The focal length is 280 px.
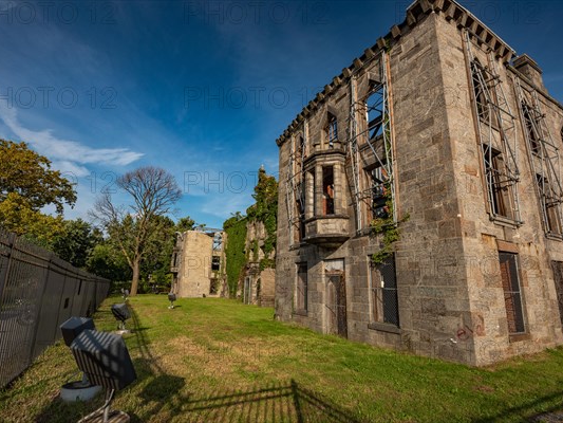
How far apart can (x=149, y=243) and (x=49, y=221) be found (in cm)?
1875

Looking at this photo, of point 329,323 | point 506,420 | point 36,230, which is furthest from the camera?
point 36,230

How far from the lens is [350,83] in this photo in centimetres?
1265

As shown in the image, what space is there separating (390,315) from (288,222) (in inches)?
300

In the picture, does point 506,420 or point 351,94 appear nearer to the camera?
point 506,420

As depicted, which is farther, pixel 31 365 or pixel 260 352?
pixel 260 352

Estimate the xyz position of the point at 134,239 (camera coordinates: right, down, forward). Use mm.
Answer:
(-18437, 3549, 36094)

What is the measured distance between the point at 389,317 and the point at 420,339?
154cm

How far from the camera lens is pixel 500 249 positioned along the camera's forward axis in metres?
8.31

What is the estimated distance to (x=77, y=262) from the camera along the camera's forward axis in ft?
133

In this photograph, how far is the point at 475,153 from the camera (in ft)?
28.4

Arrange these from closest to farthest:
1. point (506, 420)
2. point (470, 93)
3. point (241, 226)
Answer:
1. point (506, 420)
2. point (470, 93)
3. point (241, 226)

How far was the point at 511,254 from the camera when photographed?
893 cm

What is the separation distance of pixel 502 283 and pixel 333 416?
282 inches

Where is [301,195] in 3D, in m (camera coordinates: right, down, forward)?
(1.08, -0.86, 15.04)

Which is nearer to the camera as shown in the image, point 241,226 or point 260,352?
point 260,352

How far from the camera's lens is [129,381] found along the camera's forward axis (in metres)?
3.26

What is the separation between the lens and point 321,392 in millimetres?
5318

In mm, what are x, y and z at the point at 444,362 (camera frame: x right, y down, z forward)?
(4184, 3869, 7186)

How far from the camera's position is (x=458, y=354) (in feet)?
23.1

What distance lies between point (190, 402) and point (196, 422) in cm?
71

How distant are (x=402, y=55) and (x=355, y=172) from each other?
14.7ft

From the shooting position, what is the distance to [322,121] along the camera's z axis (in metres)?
14.4
